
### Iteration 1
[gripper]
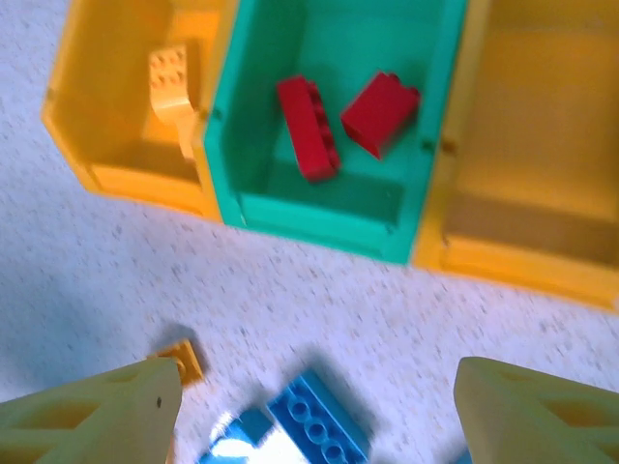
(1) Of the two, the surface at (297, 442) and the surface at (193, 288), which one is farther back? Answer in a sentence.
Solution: Between the surface at (297, 442) and the surface at (193, 288), the more distant from the lens is the surface at (193, 288).

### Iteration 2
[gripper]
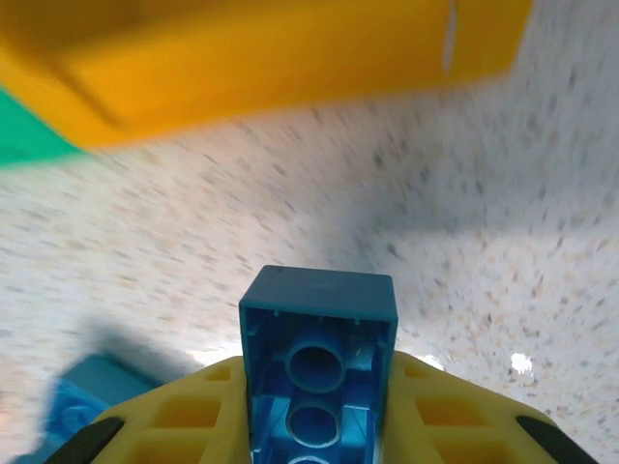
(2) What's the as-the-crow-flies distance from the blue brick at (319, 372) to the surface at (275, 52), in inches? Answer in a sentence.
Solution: Taking depth into account, the blue brick at (319, 372) and the surface at (275, 52) are 2.9 inches apart.
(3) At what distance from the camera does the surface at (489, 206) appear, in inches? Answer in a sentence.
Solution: The surface at (489, 206) appears at a camera distance of 4.9 inches.
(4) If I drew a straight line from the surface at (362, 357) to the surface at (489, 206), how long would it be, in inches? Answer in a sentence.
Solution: The 3D distance between the surface at (362, 357) and the surface at (489, 206) comes to 2.8 inches.
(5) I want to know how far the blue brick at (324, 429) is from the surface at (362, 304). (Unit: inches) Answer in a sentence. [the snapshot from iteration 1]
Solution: The segment joining the blue brick at (324, 429) and the surface at (362, 304) has a length of 3.2 inches.
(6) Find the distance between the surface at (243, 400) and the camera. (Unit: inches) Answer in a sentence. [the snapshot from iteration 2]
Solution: From the lens, the surface at (243, 400) is about 2.7 inches away.
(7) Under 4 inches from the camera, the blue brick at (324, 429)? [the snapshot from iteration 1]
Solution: No
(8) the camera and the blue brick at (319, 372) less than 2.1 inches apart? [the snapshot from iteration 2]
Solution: No
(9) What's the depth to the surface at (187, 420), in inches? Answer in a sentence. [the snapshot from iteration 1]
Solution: Relative to the camera, the surface at (187, 420) sits at a depth of 10.9 inches.
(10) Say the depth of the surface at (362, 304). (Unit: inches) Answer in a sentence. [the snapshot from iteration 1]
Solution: The surface at (362, 304) is at a depth of 10.0 inches.
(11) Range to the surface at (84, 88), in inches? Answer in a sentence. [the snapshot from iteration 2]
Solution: Seen from the camera, the surface at (84, 88) lies at a depth of 3.7 inches.
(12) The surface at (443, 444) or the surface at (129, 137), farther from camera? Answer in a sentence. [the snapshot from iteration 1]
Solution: Comparing how far the surface at (443, 444) and the surface at (129, 137) are from the camera, the farther is the surface at (129, 137).
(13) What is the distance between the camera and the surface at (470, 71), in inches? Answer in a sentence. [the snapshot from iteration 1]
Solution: Looking through the camera, the surface at (470, 71) is about 6.8 inches away.
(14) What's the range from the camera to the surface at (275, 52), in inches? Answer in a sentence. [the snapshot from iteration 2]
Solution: The range from the camera to the surface at (275, 52) is 3.5 inches.
